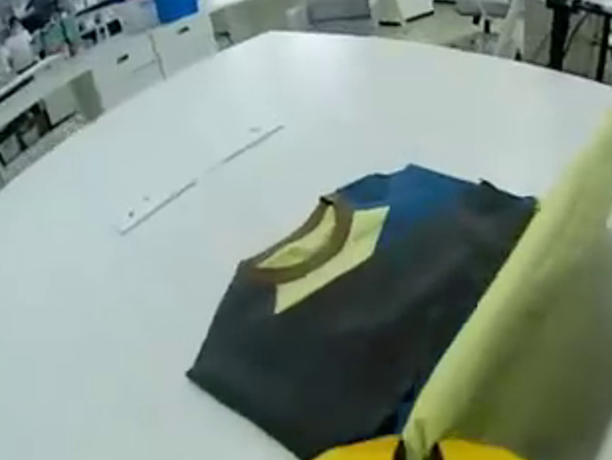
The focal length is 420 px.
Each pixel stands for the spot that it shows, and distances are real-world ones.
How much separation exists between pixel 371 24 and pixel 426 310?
8.935 feet

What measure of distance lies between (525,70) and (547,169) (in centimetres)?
36.2

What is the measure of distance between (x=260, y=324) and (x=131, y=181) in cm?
40.7

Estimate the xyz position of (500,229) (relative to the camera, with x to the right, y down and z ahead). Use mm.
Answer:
(181, -3, 361)

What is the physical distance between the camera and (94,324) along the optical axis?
410 millimetres

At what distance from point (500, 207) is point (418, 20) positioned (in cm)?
416.0

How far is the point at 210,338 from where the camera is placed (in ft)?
1.161

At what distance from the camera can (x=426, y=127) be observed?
550mm

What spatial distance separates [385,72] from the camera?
0.749 meters

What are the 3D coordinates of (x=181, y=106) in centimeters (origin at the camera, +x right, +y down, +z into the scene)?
(-27.7, -26.2, 84.0)

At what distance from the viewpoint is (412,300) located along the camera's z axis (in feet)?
1.084

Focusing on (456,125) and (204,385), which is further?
(456,125)

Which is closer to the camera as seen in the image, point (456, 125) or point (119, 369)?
point (119, 369)

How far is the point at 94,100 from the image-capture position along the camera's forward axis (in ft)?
7.101

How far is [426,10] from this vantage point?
156.75 inches

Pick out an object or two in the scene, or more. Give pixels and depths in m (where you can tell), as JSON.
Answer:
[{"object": "garment", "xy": [359, 296], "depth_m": 0.348}, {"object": "white table", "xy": [22, 395]}]

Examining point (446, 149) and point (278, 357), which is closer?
point (278, 357)

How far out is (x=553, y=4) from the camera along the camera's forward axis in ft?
2.427
